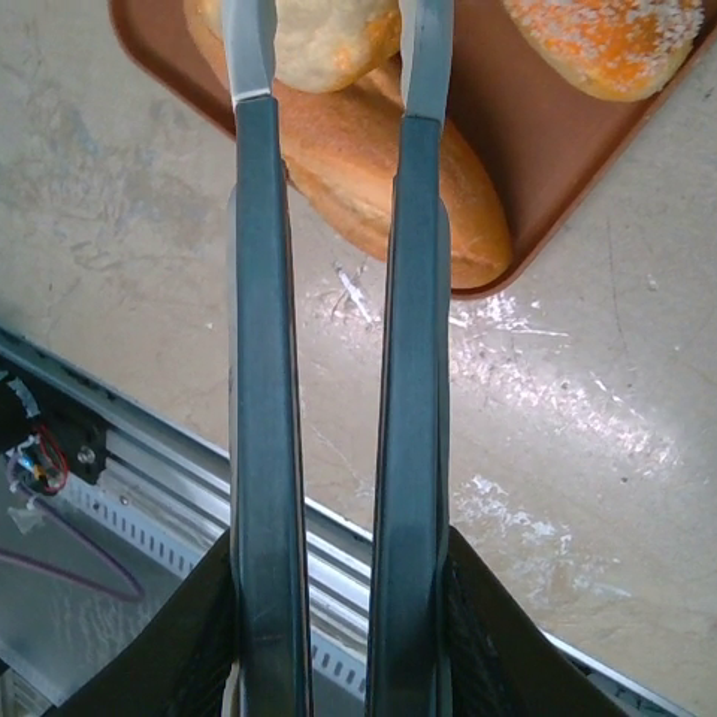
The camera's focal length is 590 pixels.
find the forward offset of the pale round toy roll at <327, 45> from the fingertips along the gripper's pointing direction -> 14.8 cm
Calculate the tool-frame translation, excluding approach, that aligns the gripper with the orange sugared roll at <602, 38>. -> 8.5 cm to the right, 7.7 cm up
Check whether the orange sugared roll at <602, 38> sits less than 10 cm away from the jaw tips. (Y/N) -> N
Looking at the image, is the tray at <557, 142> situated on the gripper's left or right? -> right
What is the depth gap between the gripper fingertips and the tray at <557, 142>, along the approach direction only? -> 19.0 cm
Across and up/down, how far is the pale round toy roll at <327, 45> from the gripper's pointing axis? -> 0.5 cm to the left, 7.5 cm up
